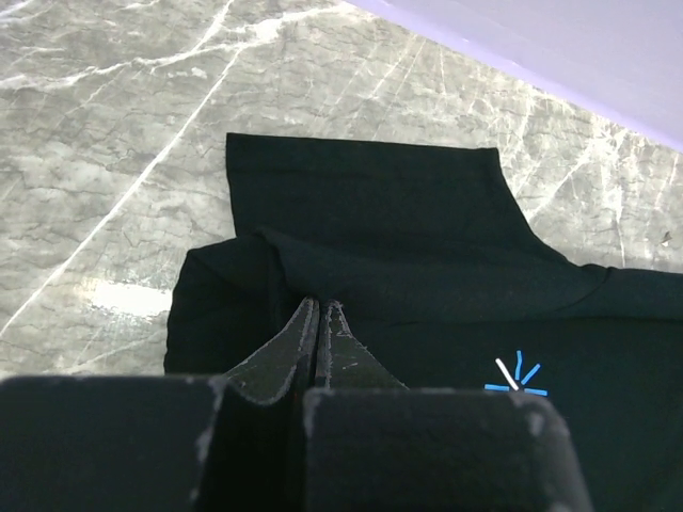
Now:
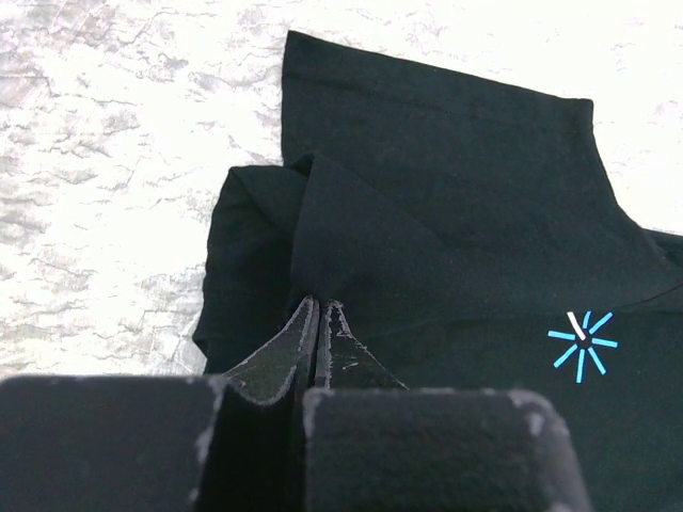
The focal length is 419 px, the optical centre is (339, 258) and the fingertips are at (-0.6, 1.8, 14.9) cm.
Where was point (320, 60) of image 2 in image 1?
[259, 152]
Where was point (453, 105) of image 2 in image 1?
[380, 171]
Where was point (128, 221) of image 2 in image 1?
[95, 301]
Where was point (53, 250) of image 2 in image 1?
[20, 331]
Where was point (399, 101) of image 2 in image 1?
[333, 176]
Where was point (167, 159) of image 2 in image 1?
[133, 242]
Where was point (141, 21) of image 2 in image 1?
[112, 121]
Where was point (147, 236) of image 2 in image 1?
[113, 314]
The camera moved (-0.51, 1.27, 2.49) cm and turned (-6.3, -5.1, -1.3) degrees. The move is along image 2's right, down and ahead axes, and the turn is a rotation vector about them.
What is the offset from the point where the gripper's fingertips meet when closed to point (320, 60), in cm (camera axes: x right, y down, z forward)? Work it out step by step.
In image 1: (259, 152)
Lens distortion: small
Corrected for the turn = (259, 152) rotated by (6.3, 5.1, 1.3) degrees = (298, 102)
Shift in y = 102 - 60 = 42 px
Pixels from centre = 102 - 258 = -156 px
Depth = (focal length * move down - pixels from centre * move ahead) / shift = (419 * 1.27 - (-156) * 2.49) / 42 = (532.13 - (-388.44)) / 42 = 920.57 / 42 = 21.9 cm
Right of the camera: about -1.0 cm
Down from the camera: about -10.5 cm
Offset = (right, down, depth) - fingertips = (-1.0, -10.5, 21.9) - (-0.6, 1.8, 14.9) = (-0.4, -12.3, 7.0) cm
Between the fingers? no
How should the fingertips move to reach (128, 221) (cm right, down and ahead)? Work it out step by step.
In image 1: (95, 301)
Lens distortion: small
Corrected for the turn = (95, 301) rotated by (6.3, 5.1, 1.3) degrees = (143, 249)
Shift in y = 249 - 221 = 28 px
Pixels from centre = 249 - 258 = -9 px
Depth = (focal length * move down - pixels from centre * move ahead) / shift = (419 * 1.27 - (-9) * 2.49) / 28 = (532.13 - (-22.41)) / 28 = 554.54 / 28 = 19.8 cm
Right of the camera = (x - centre x) * depth / focal length = (128 - 339) * 19.8 / 419 = -10.0 cm
Down from the camera = (y - centre y) * depth / focal length = (221 - 258) * 19.8 / 419 = -1.7 cm
Offset = (right, down, depth) - fingertips = (-10.0, -1.7, 19.8) - (-0.6, 1.8, 14.9) = (-9.4, -3.5, 4.9) cm
Between the fingers? no
